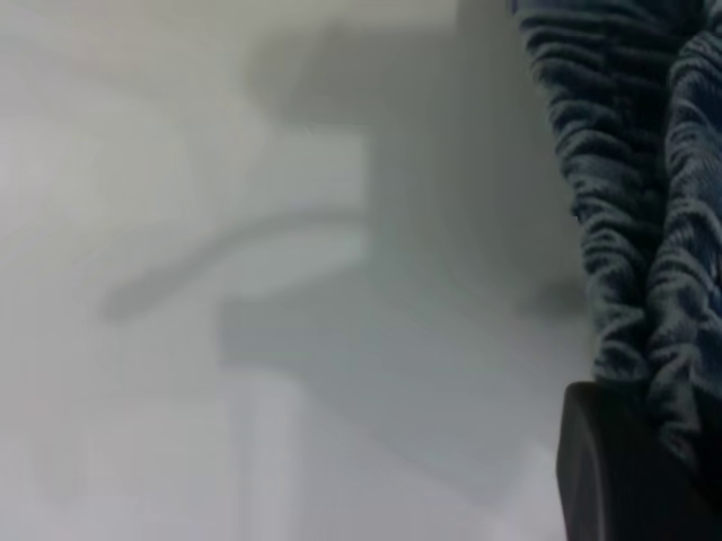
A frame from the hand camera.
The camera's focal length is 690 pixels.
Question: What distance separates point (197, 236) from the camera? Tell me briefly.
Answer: Somewhere near 19.7 cm.

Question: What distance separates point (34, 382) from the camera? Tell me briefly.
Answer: Somewhere near 20.0 cm.

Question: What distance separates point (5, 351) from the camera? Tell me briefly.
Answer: Somewhere near 19.6 cm.

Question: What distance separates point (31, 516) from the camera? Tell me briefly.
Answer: Somewhere near 20.3 cm.

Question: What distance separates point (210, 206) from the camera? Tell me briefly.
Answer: Somewhere near 19.6 cm.

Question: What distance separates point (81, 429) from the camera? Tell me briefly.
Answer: Somewhere near 20.1 cm.

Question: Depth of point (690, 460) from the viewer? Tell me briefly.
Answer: Roughly 10.0 cm from the viewpoint.

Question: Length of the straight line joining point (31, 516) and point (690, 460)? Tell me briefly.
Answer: Straight line: 18.3 cm.

